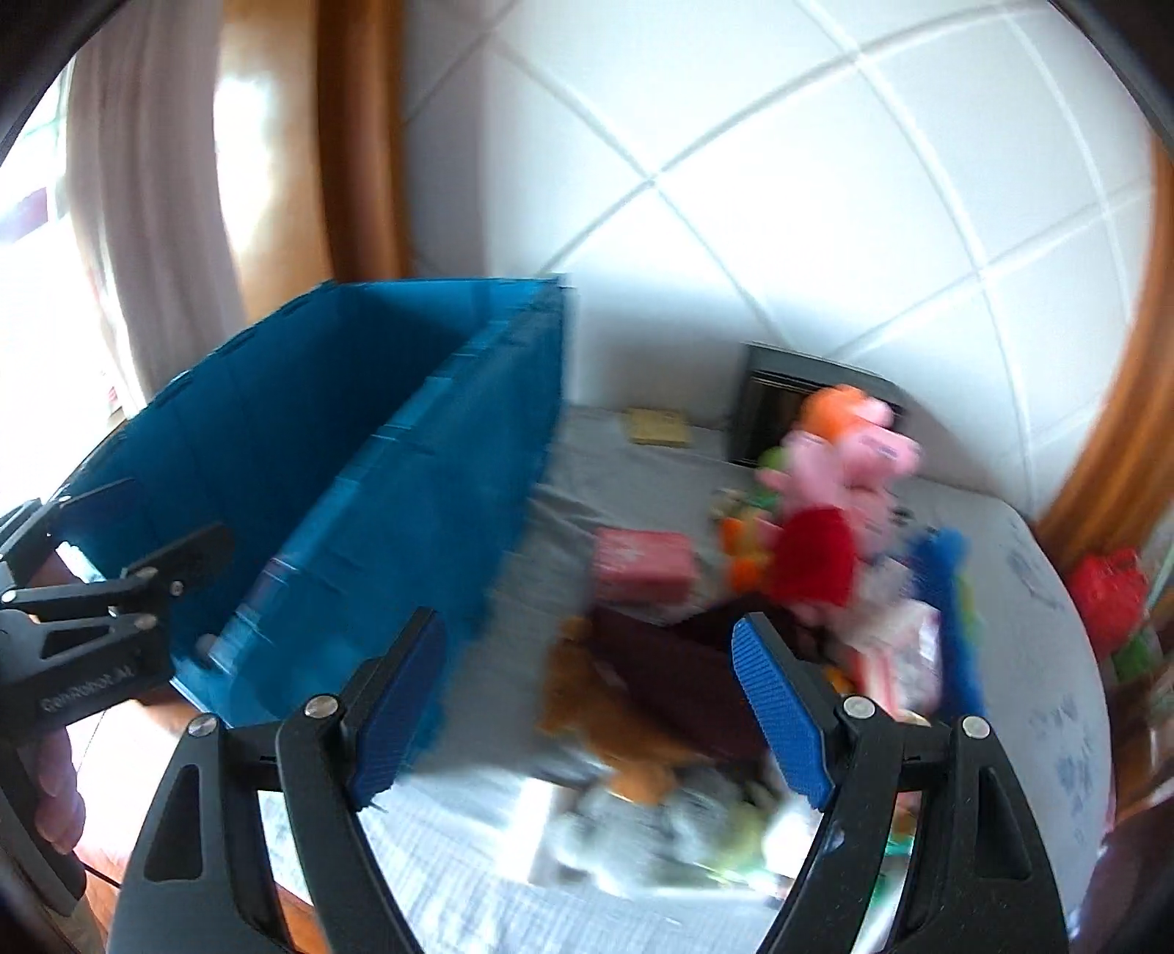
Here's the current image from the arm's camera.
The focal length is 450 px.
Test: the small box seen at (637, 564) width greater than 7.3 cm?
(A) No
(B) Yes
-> (B) Yes
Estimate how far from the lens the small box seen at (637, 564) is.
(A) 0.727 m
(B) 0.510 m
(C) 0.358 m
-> (B) 0.510 m
